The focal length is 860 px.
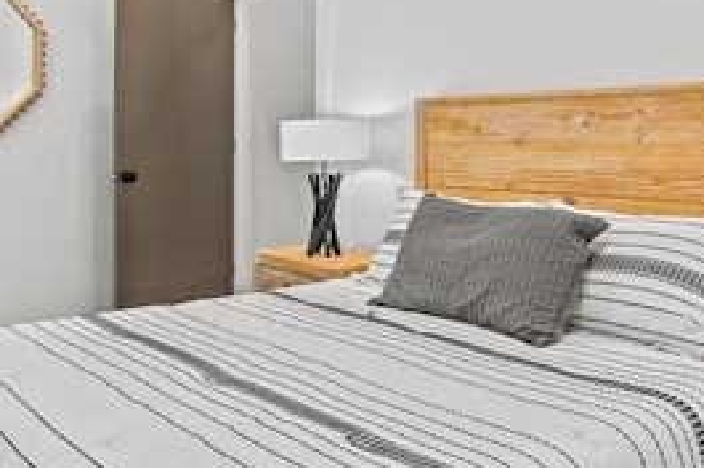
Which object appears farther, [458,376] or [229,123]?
[229,123]

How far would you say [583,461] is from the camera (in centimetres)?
158

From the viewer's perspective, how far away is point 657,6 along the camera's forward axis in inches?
116

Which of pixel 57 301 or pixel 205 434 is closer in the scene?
pixel 205 434

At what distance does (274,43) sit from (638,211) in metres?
3.09

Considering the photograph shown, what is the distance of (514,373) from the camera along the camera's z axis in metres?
2.01

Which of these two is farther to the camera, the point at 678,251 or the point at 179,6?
the point at 179,6

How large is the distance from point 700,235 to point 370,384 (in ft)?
3.62

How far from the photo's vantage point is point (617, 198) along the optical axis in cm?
301

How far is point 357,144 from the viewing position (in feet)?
12.3

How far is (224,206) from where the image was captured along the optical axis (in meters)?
4.81

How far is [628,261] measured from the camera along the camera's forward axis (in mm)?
2440

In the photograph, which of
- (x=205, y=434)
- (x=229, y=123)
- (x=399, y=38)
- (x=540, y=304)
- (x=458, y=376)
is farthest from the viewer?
(x=229, y=123)

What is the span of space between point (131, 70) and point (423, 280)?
2.34 metres

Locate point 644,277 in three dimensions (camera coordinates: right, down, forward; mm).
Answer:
(761, 104, 2380)

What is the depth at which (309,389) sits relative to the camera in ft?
6.02

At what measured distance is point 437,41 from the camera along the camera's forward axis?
11.9 feet

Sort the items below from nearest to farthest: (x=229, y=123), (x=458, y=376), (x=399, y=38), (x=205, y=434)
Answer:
1. (x=205, y=434)
2. (x=458, y=376)
3. (x=399, y=38)
4. (x=229, y=123)

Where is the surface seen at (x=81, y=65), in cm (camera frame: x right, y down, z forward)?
(-142, -88, 431)

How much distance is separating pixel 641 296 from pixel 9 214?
9.92ft

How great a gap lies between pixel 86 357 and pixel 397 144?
213 cm

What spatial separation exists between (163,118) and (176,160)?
0.80ft

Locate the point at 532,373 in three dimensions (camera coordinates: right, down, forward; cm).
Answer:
(39, 30, 202)
